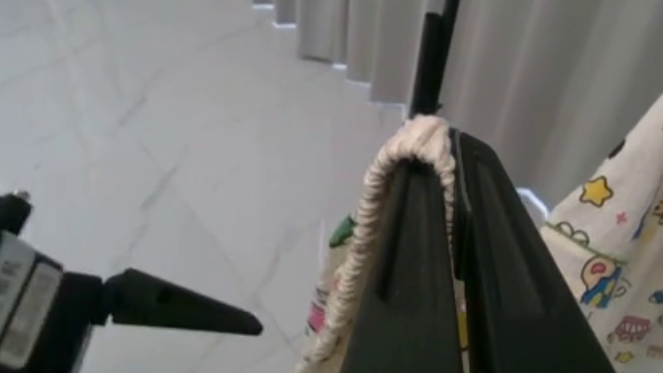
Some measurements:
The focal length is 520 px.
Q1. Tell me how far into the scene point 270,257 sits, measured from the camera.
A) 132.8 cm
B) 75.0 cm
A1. A) 132.8 cm

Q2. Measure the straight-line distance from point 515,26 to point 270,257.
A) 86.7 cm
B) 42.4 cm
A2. A) 86.7 cm

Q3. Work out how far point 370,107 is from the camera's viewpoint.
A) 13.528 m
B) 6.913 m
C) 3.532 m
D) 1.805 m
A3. D) 1.805 m

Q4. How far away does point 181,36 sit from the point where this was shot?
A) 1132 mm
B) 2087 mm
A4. B) 2087 mm

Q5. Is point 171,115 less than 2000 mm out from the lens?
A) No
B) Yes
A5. B) Yes

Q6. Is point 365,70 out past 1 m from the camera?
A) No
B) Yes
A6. B) Yes

